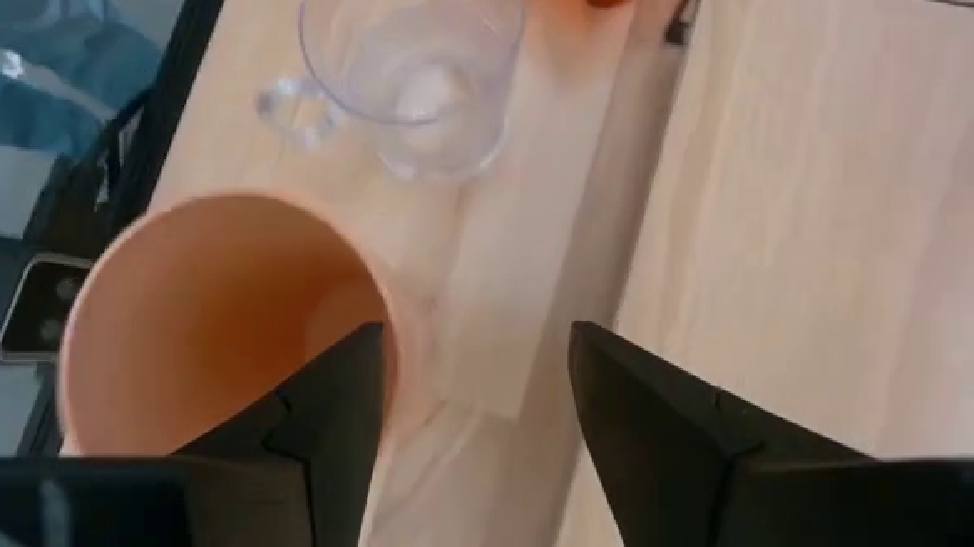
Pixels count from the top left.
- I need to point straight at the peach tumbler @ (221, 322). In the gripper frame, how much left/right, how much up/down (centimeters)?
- 7.3 centimeters to the left, 2.1 centimeters down
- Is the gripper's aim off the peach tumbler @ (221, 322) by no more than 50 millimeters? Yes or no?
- no
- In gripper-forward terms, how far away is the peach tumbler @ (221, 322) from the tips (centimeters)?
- 4.8 centimeters
